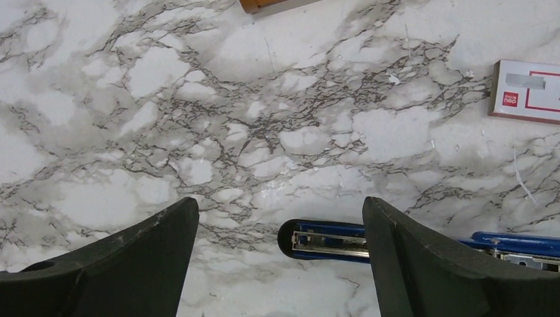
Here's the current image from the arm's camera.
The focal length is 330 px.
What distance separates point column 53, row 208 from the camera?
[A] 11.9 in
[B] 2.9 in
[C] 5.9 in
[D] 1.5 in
[A]
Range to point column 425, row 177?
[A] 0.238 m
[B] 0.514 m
[A]
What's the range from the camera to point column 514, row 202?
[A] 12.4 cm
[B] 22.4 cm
[B]
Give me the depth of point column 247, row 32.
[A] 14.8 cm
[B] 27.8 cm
[B]
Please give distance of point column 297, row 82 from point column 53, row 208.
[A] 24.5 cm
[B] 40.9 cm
[A]
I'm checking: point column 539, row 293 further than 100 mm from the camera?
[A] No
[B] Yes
[A]
